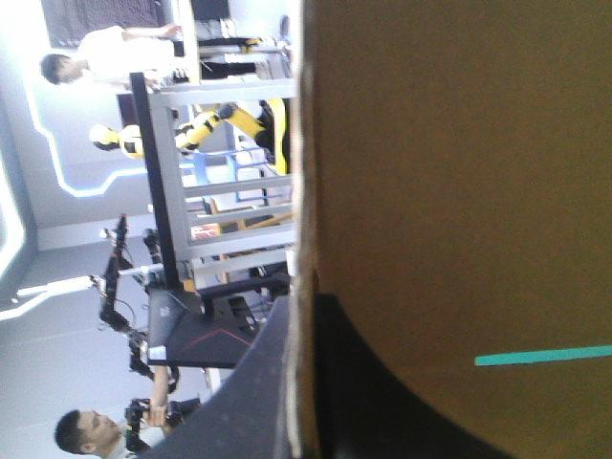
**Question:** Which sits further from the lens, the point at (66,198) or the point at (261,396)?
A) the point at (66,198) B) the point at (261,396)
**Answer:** A) the point at (66,198)

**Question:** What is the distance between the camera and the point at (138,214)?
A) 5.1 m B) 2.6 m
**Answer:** A) 5.1 m

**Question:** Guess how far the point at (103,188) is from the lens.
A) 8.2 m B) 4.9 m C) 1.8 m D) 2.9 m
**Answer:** B) 4.9 m

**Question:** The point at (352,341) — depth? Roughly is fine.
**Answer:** 0.1 m.

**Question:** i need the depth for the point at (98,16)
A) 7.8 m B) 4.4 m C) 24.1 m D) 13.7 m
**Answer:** B) 4.4 m

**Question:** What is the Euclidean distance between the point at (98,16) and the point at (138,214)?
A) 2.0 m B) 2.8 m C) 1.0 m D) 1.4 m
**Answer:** A) 2.0 m

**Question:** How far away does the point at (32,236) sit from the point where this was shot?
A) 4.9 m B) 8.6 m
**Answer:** A) 4.9 m

